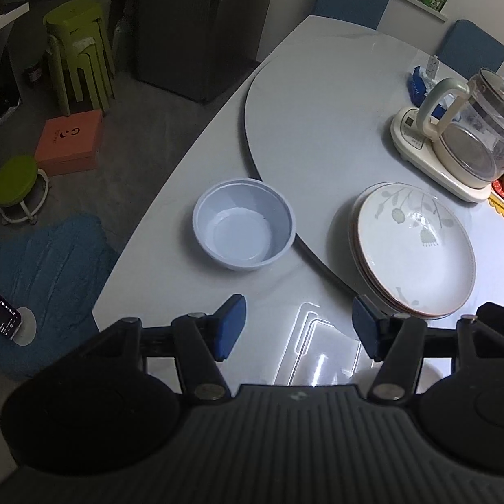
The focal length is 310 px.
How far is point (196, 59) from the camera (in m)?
1.296
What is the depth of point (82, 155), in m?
1.094
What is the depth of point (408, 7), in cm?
126.0
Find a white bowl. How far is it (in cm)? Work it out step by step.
Location: (244, 223)
Opposite edges: (220, 182), (267, 264)
Apparent span = √((267 − 220)² + (264 − 182)²) = 95 px
Actual span ≈ 11.8 cm
Distance = focal length × actual span ÷ apparent span = 310 × 11.8 ÷ 95 = 38.5 cm
